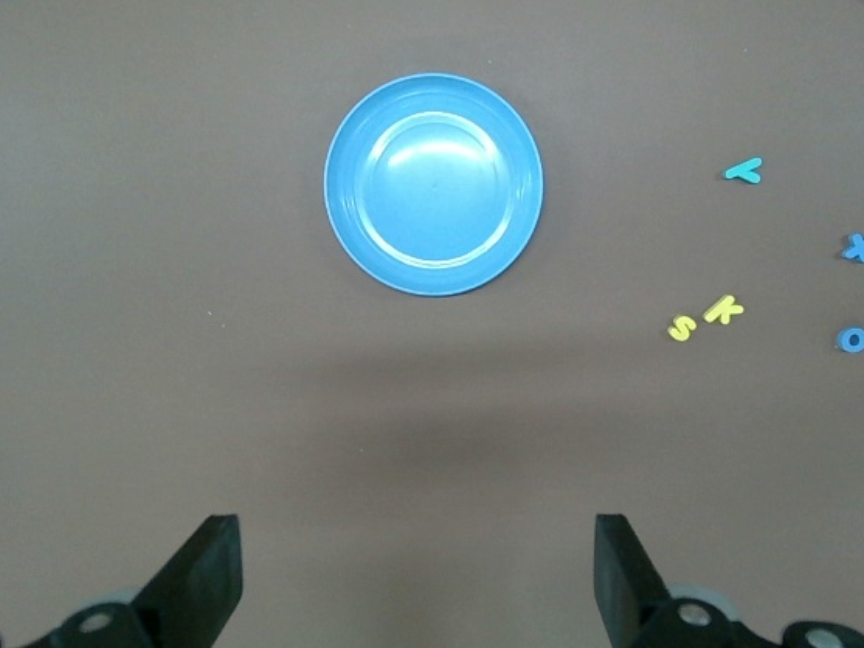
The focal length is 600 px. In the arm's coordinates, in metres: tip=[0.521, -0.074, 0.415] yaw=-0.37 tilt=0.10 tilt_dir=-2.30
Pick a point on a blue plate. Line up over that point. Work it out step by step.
Blue plate: at (435, 183)
Going straight down, the gripper lands at: (461, 291)
Error right in the picture ≈ -0.023 m
Error up in the picture ≈ 0.099 m
Picture right, in the arm's axes = (cos(yaw), sin(yaw)) = (cos(-0.37), sin(-0.37)) = (0.932, -0.362)
Picture up, in the arm's axes = (-sin(yaw), cos(yaw)) = (0.362, 0.932)
Move = error right × picture right + error up × picture up = -0.023 × (0.932, -0.362) + 0.099 × (0.362, 0.932) = (0.014, 0.101) m
Target = tip + move = (0.521, -0.074) + (0.014, 0.101) = (0.535, 0.027) m
Length of the move = √(0.014² + 0.101²) = 0.102 m
Lined up already (within 0.02 m)? 0.102 ≥ 0.02, so no
